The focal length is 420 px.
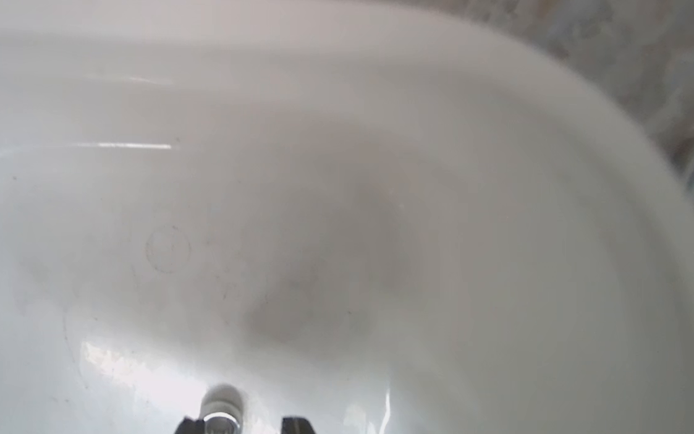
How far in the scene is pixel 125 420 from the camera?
0.110 meters

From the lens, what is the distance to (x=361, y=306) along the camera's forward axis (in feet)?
0.406

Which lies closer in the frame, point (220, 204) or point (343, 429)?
point (220, 204)

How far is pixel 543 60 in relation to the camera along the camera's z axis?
122 millimetres

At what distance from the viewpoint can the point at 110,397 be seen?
0.108 m

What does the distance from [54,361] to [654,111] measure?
0.569 feet

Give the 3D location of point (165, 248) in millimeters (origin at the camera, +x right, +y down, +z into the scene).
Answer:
(-48, 8, 102)

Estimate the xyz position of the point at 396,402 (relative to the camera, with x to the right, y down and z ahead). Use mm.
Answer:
(12, 50, 132)

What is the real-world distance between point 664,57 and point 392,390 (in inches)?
4.34

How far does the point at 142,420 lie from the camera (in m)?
0.111

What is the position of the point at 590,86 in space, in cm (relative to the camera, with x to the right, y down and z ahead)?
(6.1, -3.3, 12.6)

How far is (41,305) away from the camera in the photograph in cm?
9.7

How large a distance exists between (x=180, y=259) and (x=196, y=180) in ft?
0.067

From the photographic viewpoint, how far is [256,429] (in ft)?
0.397

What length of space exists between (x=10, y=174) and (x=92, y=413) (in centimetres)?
6.6

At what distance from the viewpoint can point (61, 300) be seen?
98 millimetres

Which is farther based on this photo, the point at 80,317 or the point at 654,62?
the point at 654,62

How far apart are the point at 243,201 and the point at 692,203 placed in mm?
122

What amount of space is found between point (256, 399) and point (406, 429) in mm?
46

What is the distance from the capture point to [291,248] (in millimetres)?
114

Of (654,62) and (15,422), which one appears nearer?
(15,422)
